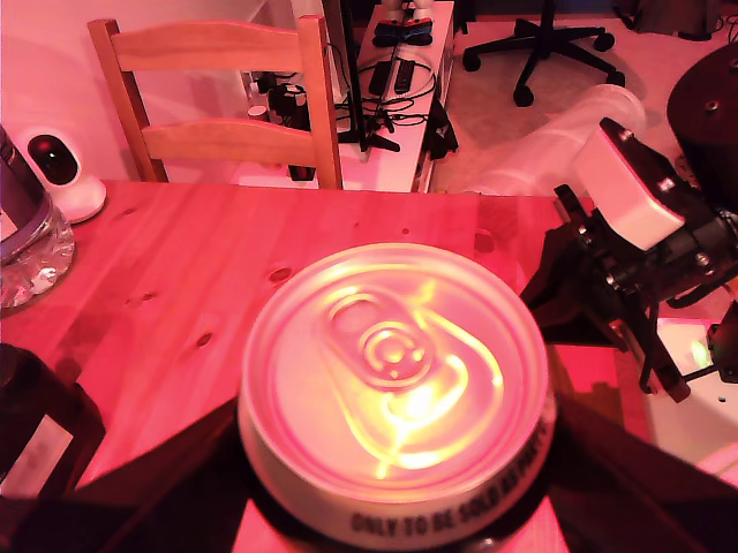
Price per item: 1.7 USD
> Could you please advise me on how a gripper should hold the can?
Please grip it evenly around its sides with gentle pressure, keeping it upright so that it isn't dented.
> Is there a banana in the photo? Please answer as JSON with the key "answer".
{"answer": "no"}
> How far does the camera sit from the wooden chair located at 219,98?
About 1220 millimetres.
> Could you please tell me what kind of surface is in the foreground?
A wooden tabletop with visible knots
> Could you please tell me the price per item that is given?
The price given is 1.7 USD per item.
